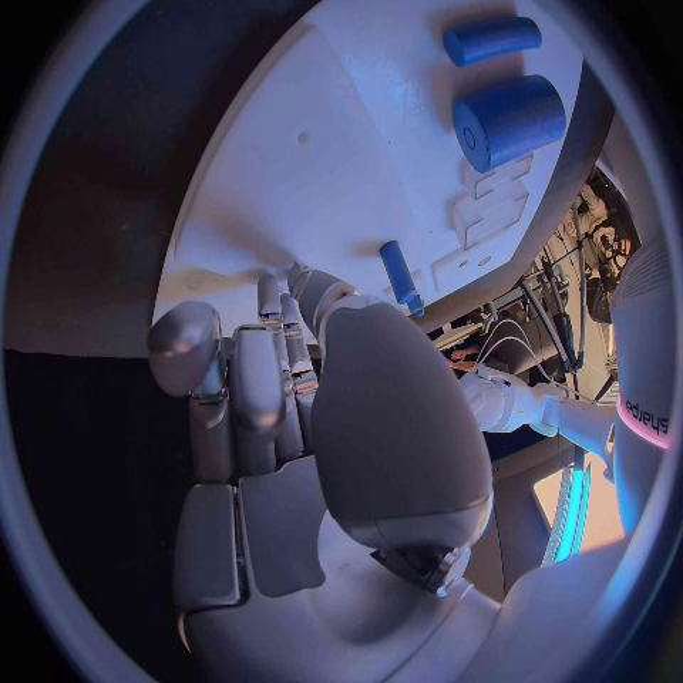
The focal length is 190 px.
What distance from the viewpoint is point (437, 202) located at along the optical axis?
0.123 m

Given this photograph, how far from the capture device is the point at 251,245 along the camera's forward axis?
0.348ft

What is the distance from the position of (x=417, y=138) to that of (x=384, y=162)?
2.2cm

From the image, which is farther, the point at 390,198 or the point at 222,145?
the point at 390,198

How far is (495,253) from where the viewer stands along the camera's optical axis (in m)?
0.223

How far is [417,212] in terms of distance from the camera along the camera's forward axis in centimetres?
12.9

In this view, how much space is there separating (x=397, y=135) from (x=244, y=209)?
0.086 m

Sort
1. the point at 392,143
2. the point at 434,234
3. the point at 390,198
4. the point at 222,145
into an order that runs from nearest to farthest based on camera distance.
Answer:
the point at 222,145 < the point at 392,143 < the point at 390,198 < the point at 434,234

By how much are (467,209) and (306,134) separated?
13.2 cm

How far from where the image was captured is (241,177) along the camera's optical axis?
0.067 m

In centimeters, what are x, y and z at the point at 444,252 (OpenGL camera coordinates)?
(12.6, 8.2, -19.2)

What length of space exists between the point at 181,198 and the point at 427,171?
0.147 meters

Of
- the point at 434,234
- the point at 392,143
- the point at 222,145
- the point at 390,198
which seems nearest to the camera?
the point at 222,145

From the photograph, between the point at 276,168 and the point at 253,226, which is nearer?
the point at 276,168

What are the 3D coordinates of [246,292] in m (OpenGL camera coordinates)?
(-0.078, 0.034, -0.155)

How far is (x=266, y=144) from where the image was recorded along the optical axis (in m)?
0.059

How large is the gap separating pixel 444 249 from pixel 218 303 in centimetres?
24.1

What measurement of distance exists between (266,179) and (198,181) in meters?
0.032

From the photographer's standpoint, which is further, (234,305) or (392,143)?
(234,305)

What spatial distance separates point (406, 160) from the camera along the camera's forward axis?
89 mm

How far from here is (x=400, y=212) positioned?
125 millimetres

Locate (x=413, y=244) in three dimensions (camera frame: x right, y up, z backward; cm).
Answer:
(7.3, 7.3, -16.4)

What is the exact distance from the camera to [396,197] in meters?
0.111
